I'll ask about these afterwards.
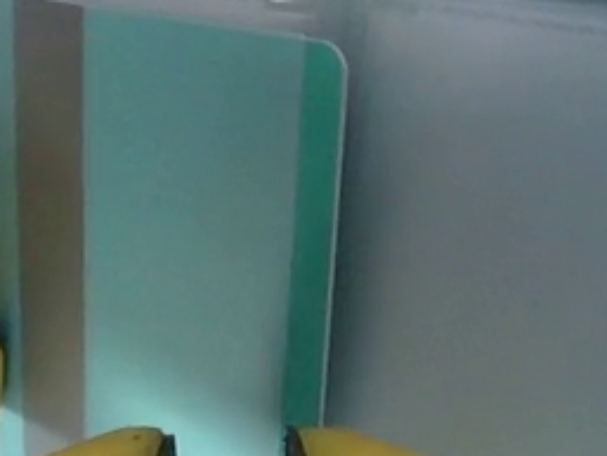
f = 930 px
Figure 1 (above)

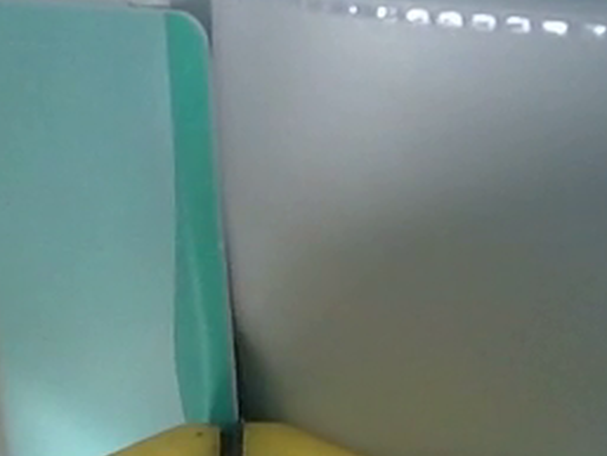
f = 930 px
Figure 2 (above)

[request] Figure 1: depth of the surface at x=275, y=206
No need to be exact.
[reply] about 0.11 metres
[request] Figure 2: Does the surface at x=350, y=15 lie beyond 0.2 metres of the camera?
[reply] no
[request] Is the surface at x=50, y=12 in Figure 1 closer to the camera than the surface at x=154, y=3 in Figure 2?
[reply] no
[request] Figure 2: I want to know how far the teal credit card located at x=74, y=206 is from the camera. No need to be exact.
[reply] about 0.10 metres
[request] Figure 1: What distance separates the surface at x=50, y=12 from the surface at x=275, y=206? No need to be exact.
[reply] about 0.04 metres
